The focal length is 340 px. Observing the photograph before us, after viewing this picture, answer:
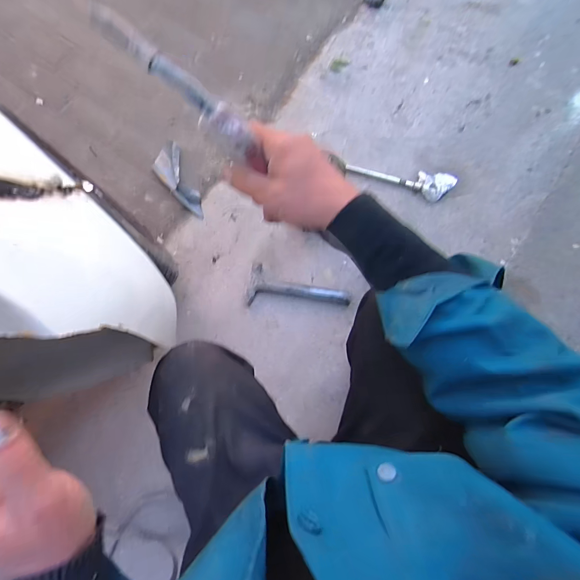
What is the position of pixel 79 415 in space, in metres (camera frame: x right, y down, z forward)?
(-0.561, 0.333, 0.893)

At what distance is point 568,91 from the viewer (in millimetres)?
1043

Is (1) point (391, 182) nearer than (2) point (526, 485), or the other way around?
(2) point (526, 485)

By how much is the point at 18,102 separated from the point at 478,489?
57.60 inches

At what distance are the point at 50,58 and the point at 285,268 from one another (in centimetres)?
102.6

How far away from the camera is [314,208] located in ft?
1.08

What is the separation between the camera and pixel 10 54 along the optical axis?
42.26 inches

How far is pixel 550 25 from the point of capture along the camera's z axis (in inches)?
43.97

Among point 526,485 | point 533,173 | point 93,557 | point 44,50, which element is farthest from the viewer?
point 44,50

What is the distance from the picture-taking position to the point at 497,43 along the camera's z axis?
3.670 ft

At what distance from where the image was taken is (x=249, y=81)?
112.6cm

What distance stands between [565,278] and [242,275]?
0.85 meters

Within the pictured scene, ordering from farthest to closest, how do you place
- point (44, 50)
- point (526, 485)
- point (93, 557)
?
point (44, 50), point (93, 557), point (526, 485)

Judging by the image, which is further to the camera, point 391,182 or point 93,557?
point 391,182

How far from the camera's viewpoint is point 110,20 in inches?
10.90

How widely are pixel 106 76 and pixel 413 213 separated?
3.405 ft

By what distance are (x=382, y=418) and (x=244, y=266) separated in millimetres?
643

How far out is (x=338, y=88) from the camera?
112.2 centimetres

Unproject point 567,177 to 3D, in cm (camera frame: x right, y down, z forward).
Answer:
(78.6, -31.9, 95.1)

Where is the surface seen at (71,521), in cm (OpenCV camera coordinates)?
(-15.7, 16.7, 24.2)

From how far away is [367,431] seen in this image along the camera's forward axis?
441 millimetres

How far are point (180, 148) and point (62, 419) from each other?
837 millimetres

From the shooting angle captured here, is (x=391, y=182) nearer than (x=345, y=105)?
Yes
